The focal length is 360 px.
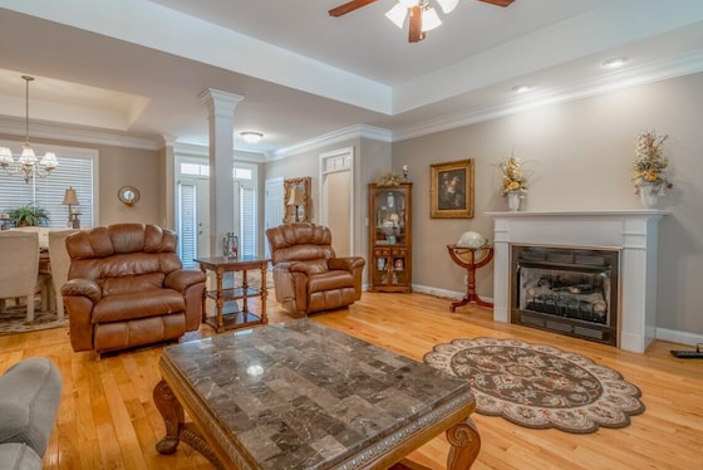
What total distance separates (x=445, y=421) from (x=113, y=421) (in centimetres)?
197

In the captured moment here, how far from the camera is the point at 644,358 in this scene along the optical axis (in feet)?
9.80

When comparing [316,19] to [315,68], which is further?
[315,68]

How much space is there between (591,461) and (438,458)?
0.74 m

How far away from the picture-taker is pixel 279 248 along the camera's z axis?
4.80m

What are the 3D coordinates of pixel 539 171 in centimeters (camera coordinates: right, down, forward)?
(229, -78, 425)

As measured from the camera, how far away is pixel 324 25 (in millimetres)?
3393

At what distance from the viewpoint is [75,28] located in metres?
2.81

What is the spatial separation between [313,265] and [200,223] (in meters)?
3.69

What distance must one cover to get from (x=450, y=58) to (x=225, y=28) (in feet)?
8.03

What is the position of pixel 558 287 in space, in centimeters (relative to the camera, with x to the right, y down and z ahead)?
(221, 55, 377)

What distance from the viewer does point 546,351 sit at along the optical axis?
3.13m

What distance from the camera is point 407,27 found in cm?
342

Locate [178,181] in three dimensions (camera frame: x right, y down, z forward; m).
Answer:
(-3.33, -1.04, 6.97)

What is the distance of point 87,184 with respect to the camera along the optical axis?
6.19 meters

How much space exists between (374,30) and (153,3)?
6.54 ft

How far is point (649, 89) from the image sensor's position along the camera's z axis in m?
3.40

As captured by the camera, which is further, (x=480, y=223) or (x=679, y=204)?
(x=480, y=223)

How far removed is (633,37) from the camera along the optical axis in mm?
2870

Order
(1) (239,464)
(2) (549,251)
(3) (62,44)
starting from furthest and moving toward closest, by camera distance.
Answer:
(2) (549,251) → (3) (62,44) → (1) (239,464)

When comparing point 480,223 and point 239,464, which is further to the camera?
point 480,223

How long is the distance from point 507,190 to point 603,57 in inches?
63.5

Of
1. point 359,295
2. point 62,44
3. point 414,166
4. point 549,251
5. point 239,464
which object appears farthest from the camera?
point 414,166
